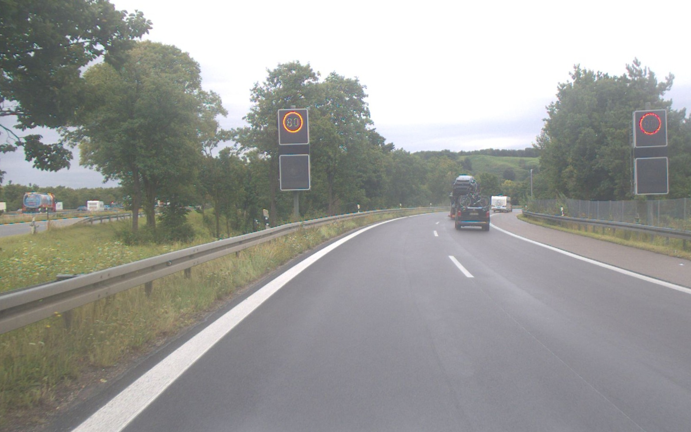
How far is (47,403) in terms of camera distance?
530 centimetres

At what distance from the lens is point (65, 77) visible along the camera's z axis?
1023cm

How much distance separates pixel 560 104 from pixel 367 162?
706 inches

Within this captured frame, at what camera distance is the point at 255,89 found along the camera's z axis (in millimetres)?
39000

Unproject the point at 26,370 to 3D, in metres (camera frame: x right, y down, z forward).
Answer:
(-2.60, 1.20, 5.97)

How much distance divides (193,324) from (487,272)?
8968mm

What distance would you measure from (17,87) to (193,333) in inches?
191

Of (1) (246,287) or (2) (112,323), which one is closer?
(2) (112,323)

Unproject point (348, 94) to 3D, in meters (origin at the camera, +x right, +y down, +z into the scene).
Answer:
(0.27, -10.59, 65.13)

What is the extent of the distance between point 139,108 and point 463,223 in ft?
58.4

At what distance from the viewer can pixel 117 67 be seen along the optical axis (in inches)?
388

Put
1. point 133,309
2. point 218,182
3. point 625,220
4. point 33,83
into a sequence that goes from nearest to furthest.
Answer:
point 133,309 → point 33,83 → point 625,220 → point 218,182

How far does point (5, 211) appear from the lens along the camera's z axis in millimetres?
10032

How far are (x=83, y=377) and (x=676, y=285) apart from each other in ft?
38.6

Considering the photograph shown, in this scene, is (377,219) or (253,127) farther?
(377,219)

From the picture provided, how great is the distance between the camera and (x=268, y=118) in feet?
122

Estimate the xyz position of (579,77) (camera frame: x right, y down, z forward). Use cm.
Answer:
(2123, -1196, 6351)

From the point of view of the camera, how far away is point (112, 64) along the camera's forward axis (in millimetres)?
9753

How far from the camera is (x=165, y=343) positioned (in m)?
7.71

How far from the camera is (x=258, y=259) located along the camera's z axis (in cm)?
1515

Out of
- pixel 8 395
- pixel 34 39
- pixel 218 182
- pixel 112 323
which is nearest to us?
pixel 8 395

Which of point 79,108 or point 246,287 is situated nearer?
point 79,108

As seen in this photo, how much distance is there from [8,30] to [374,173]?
68.3 metres
